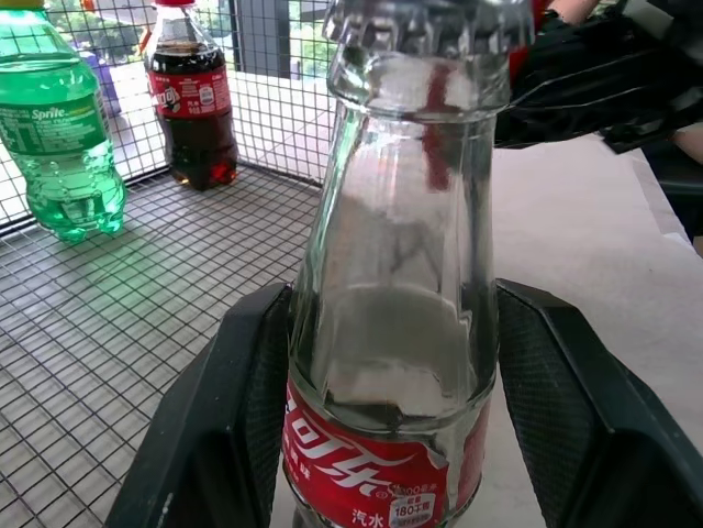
Compare the depth of the surface at (47, 237) and the surface at (168, 407). Which is farther? the surface at (47, 237)
Tell me which of the surface at (450, 188) and the surface at (580, 246) is more distant from the lens. the surface at (580, 246)
Estimate, in the real 3D scene, the distance from the surface at (153, 36) to the surface at (168, 407). 32.2 cm
The surface at (153, 36) and the surface at (153, 168): which is further from the camera? the surface at (153, 168)
Compute the norm of the vector from the surface at (580, 246) to the surface at (450, 188). 27.6 cm
